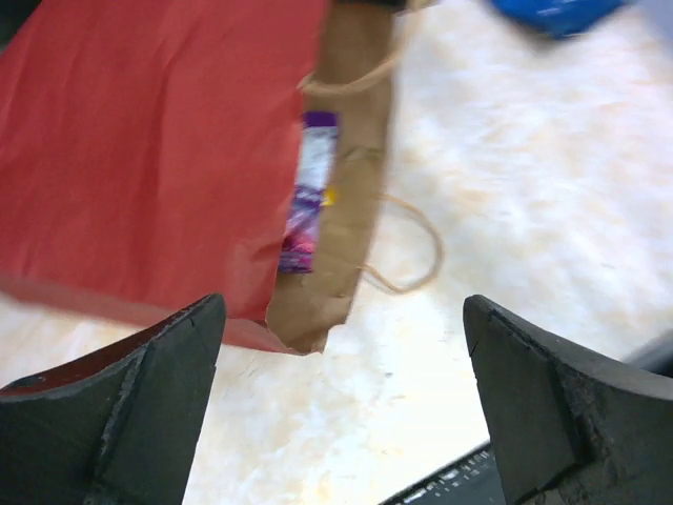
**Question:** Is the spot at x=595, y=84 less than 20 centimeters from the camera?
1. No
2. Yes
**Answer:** 1. No

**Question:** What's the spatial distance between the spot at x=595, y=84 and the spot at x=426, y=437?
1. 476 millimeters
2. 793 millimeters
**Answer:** 1. 476 millimeters

